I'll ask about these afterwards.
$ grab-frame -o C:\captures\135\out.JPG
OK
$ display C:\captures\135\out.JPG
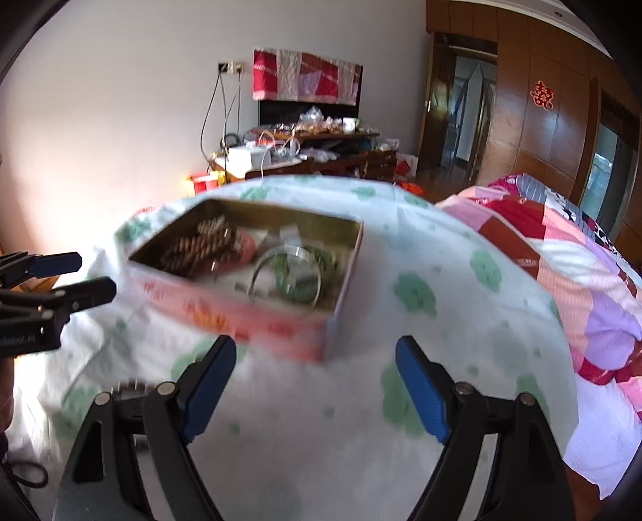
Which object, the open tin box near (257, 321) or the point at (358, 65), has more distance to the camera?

point at (358, 65)

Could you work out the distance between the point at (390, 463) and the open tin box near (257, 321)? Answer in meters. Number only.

0.125

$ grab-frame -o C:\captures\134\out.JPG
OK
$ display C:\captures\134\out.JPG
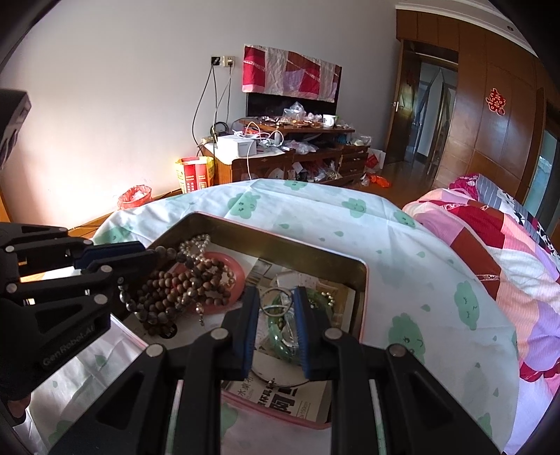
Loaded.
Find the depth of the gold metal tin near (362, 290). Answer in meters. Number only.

0.171

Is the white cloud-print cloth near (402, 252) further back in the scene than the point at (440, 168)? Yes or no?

no

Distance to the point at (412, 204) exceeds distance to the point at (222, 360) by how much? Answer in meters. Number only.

0.622

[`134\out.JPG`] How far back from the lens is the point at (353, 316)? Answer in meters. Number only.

0.183

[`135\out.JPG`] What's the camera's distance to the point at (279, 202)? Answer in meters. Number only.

0.366

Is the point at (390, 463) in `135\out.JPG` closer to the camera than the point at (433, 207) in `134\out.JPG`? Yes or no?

yes

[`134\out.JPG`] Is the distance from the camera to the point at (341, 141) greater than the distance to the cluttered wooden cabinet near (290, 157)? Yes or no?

yes

